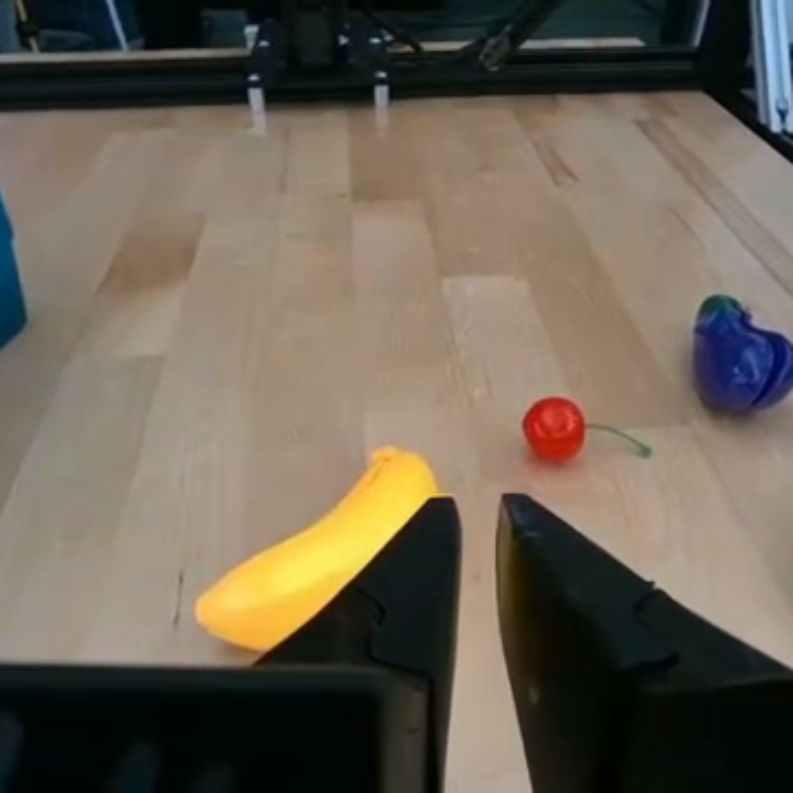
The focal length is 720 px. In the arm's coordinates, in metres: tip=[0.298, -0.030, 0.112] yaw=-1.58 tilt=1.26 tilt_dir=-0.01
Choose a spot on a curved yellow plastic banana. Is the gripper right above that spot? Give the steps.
Curved yellow plastic banana: at (283, 584)
Going straight down, the gripper lands: below the picture
Gap right in the picture: about -0.050 m
Gap up in the picture: about 0.061 m
Picture right, in the arm's axes = (cos(yaw), sin(yaw)) = (cos(-1.58), sin(-1.58)) = (-0.009, -1.000)
Picture up, in the arm's axes = (-sin(yaw), cos(yaw)) = (1.000, -0.009)
Move = gap right * picture right + gap up * picture up = -0.050 * (-0.009, -1.000) + 0.061 * (1.000, -0.009) = (0.061, 0.049) m
Goal = tip + move = (0.298, -0.030) + (0.061, 0.049) = (0.359, 0.019) m
Distance to move = sqrt(0.061^2 + 0.049^2) = 0.078 m
Lined up (within 0.02 m)? 0.078 >= 0.02, so no
